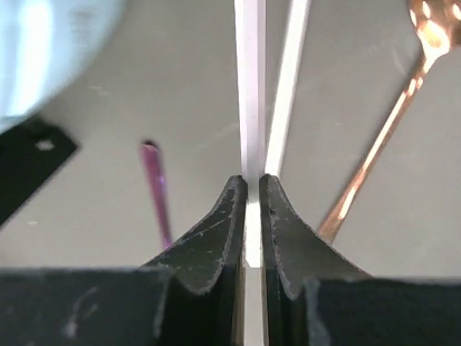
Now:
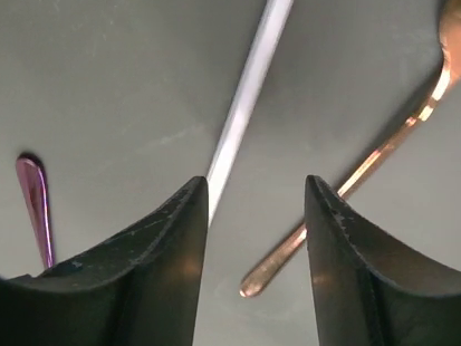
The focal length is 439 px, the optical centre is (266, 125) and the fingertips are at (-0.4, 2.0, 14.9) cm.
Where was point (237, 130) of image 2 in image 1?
[284, 114]
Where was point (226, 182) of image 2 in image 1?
[283, 154]
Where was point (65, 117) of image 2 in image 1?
[172, 112]
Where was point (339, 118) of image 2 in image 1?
[356, 98]
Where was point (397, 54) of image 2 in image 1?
[387, 44]
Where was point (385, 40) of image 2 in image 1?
[376, 35]
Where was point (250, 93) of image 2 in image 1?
[289, 85]
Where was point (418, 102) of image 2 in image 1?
[412, 79]
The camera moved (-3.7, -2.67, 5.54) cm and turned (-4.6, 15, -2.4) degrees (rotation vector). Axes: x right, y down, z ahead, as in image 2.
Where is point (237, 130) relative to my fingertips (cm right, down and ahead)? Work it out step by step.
In image 1: (284, 114)
Lens distortion: small
Without the rotation = (284, 114) rotated by (4.6, -15, 2.4) degrees = (168, 76)
Shift in x = 168 - 237 = -69 px
Pixels from centre = 168 - 266 = -98 px
Depth = (focal length * move right - pixels from centre * move ahead) / shift = (439 * (-3.7) - (-98) * 5.54) / (-69) = (-1624.3 - (-542.92)) / (-69) = -1081.38 / (-69) = 15.7 cm
Right of the camera = (x - centre x) * depth / focal length = (237 - 266) * 15.7 / 439 = -1.0 cm
Down from the camera = (y - centre y) * depth / focal length = (130 - 125) * 15.7 / 439 = 0.2 cm
Offset = (right, down, depth) - fingertips = (-1.0, 0.2, 15.7) - (-0.4, 2.0, 14.9) = (-0.6, -1.8, 0.8) cm
Between the fingers? no
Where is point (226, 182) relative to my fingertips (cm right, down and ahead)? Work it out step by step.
In image 1: (283, 154)
Lens distortion: small
Without the rotation = (283, 154) rotated by (4.6, -15, 2.4) degrees = (166, 117)
Shift in y = 117 - 182 = -65 px
Pixels from centre = 117 - 125 = -8 px
Depth = (focal length * move down - pixels from centre * move ahead) / shift = (439 * (-2.67) - (-8) * 5.54) / (-65) = (-1172.13 - (-44.32)) / (-65) = -1127.81 / (-65) = 17.4 cm
Right of the camera = (x - centre x) * depth / focal length = (226 - 266) * 17.4 / 439 = -1.6 cm
Down from the camera = (y - centre y) * depth / focal length = (182 - 125) * 17.4 / 439 = 2.3 cm
Offset = (right, down, depth) - fingertips = (-1.6, 2.3, 17.4) - (-0.4, 2.0, 14.9) = (-1.2, 0.3, 2.5) cm
Between the fingers? no
